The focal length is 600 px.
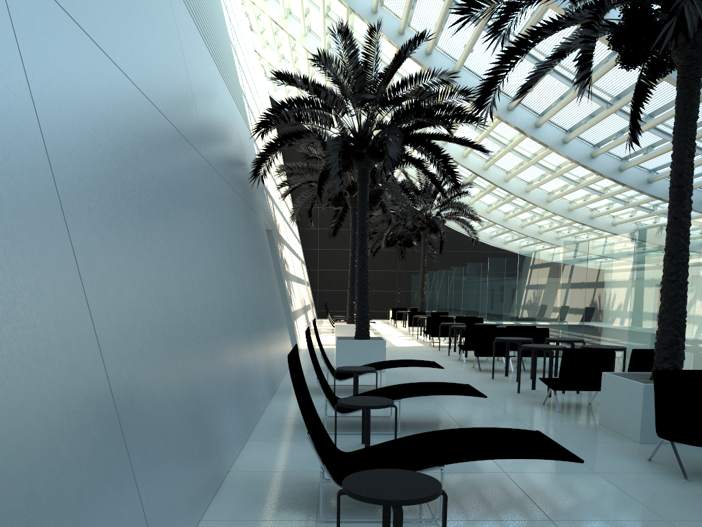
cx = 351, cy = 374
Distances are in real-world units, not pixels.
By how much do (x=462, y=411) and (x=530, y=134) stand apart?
1284 cm

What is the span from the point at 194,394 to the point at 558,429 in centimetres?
441

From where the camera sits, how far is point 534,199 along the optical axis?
78.5 ft

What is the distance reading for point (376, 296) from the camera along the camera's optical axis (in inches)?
1450

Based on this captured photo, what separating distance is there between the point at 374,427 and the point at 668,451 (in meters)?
3.12

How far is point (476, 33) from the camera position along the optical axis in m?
14.7

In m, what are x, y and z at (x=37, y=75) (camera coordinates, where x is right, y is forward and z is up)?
(-1.56, 2.98, 1.49)

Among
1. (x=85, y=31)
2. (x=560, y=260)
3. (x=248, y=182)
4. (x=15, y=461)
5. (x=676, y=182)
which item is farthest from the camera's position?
(x=560, y=260)

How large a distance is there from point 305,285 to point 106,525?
2737 centimetres

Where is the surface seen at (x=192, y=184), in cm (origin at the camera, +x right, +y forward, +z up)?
(-168, 637, 202)

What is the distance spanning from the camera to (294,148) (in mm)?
35521

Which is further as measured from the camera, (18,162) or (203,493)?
(203,493)

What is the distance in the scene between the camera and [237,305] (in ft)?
25.0

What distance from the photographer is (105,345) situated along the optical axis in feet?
10.2

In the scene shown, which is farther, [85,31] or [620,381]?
[620,381]

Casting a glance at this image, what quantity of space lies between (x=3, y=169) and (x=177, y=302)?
231cm

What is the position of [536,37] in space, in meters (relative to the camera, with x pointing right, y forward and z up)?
(2.20, 7.07, 3.99)

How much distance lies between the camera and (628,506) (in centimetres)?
449

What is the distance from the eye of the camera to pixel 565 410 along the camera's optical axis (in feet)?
27.0

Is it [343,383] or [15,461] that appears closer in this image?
[15,461]

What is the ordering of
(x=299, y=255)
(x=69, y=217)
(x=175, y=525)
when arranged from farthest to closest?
(x=299, y=255) > (x=175, y=525) > (x=69, y=217)

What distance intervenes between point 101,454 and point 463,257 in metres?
35.7

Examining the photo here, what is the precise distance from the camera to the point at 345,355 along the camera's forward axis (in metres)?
11.9
